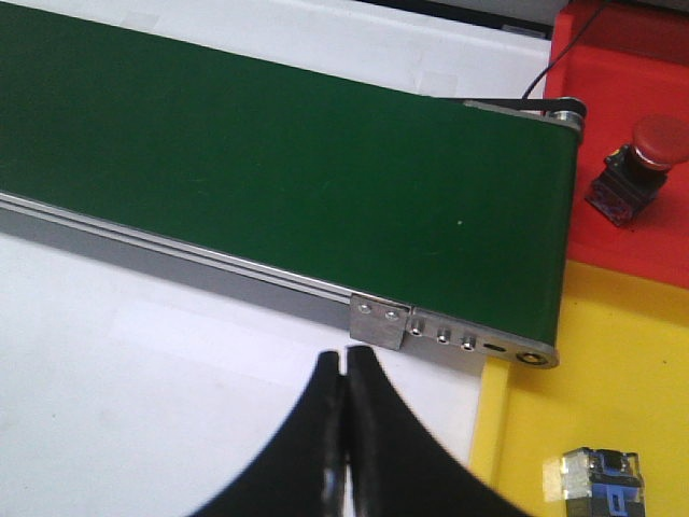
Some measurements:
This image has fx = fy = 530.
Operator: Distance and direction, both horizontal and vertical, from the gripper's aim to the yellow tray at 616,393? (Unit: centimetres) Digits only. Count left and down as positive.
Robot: -16.7, 12.9
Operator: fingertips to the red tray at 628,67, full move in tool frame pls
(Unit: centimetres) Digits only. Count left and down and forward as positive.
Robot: -24.3, -5.5, 37.5
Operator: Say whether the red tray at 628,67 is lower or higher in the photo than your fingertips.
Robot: higher
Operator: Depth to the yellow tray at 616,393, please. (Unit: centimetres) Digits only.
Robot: 32.8
